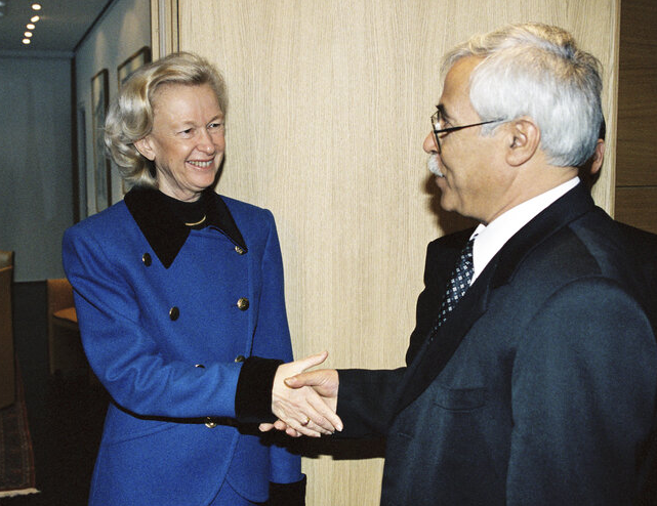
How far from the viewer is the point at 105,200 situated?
308 inches

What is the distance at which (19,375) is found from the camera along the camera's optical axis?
5738mm

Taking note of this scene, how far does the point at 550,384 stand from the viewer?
1041mm

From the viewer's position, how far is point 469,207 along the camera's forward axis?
1405mm

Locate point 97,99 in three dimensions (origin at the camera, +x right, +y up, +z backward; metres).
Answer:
(-2.92, 1.94, -8.11)

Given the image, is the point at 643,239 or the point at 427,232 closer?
the point at 643,239

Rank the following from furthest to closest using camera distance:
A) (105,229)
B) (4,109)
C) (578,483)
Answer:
(4,109)
(105,229)
(578,483)

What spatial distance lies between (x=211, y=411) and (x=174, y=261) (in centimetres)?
39

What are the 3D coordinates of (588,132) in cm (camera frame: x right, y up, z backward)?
(50, 23, -124)

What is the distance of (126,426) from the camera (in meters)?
1.63

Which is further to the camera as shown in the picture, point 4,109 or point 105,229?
point 4,109

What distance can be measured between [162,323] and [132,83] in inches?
24.5

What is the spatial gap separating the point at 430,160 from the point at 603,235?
1.55ft

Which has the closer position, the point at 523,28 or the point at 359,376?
the point at 523,28

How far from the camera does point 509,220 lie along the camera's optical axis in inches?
52.6

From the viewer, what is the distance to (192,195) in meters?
1.74

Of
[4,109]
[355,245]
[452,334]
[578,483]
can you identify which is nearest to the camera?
[578,483]

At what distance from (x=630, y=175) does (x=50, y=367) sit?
4.95 metres

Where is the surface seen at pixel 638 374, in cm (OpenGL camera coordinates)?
(50, -19, -103)

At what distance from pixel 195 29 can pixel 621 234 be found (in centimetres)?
132

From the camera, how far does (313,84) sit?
6.58 feet

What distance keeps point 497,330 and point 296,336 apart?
998mm

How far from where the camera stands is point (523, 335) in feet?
3.71
